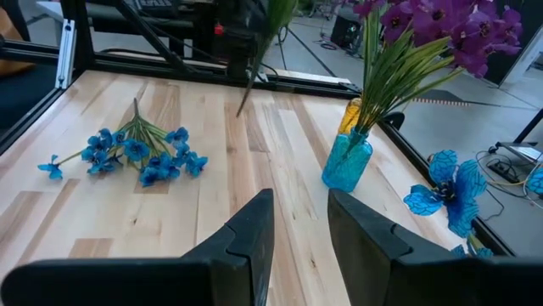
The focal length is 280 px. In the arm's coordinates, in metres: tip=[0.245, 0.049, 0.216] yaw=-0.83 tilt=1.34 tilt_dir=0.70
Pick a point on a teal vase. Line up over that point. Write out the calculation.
Teal vase: pixel (348, 161)
Going straight down, the gripper lands: below the image
Gap right in the image: about 0.138 m
Gap up in the image: about 0.291 m
Image right, in the arm's axes = (cos(yaw), sin(yaw)) = (cos(-0.83), sin(-0.83)) = (0.675, -0.738)
Image up, in the arm's axes = (-sin(yaw), cos(yaw)) = (0.738, 0.675)
Move = gap right * image right + gap up * image up = 0.138 * (0.675, -0.738) + 0.291 * (0.738, 0.675) = (0.308, 0.095) m
Target = tip + move = (0.245, 0.049) + (0.308, 0.095) = (0.553, 0.144) m
Distance to move = sqrt(0.308^2 + 0.095^2) = 0.322 m
Lined up to begin with (within 0.02 m)? 0.322 >= 0.02, so no
